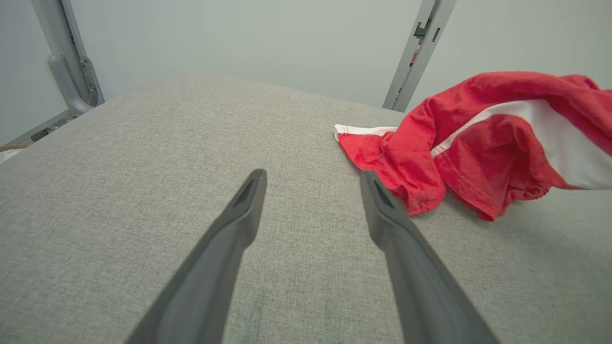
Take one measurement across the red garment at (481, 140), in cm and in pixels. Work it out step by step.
True size: about 14.8 cm
Edges: (465, 80), (501, 214)
Size in the image = sqrt((501 - 465)^2 + (214 - 80)^2) = 139 px
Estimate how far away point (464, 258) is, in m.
0.199
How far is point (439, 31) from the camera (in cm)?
60.1
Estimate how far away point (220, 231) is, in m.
0.074
